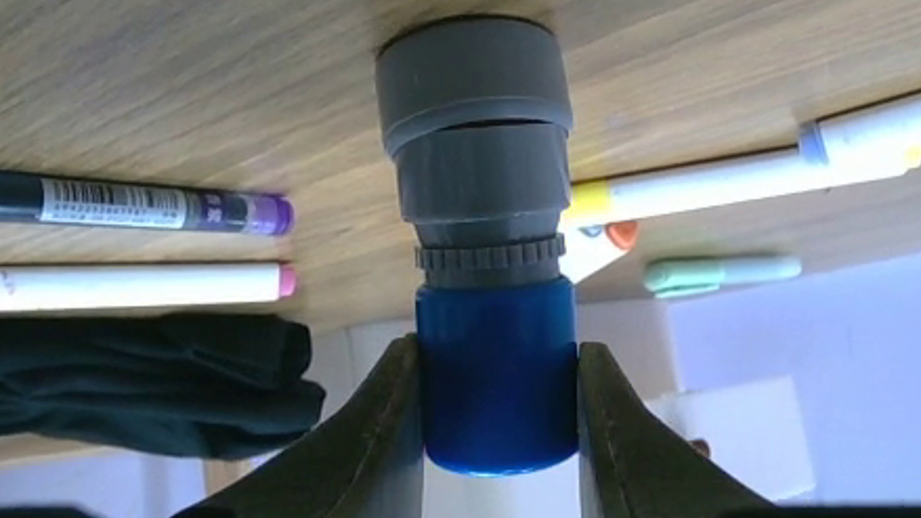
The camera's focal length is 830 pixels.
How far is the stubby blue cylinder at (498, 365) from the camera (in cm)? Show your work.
True span ≈ 3.0 cm
Edges: (494, 288), (505, 472)
Span in pixels = √((505 - 494)² + (472 - 288)²) = 184 px
Depth = focal length · true span / span in pixels = 830 · 3.0 / 184 = 13.5 cm
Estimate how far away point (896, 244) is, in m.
0.564
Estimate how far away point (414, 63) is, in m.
0.130
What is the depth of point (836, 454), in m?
0.706
